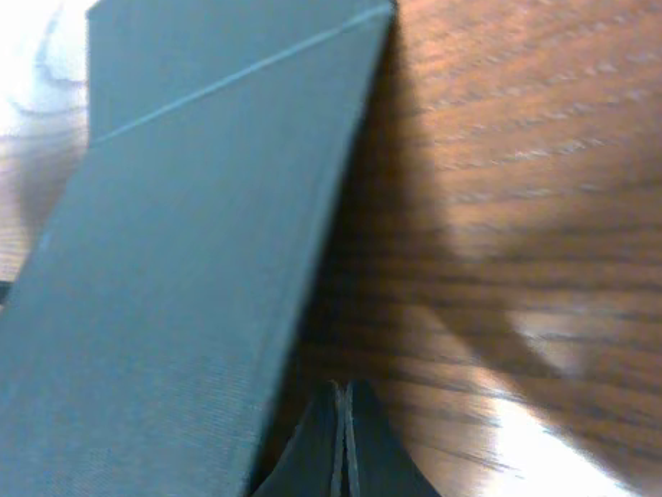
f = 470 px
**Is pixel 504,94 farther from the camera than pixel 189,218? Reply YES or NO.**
NO.

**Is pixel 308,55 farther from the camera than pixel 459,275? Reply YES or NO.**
YES.

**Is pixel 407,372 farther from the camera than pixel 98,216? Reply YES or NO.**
NO.

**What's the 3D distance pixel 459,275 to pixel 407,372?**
Roughly 3.0 cm.

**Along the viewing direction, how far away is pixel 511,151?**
Roughly 10.4 cm.

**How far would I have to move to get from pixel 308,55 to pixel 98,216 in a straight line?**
Roughly 11.1 cm.

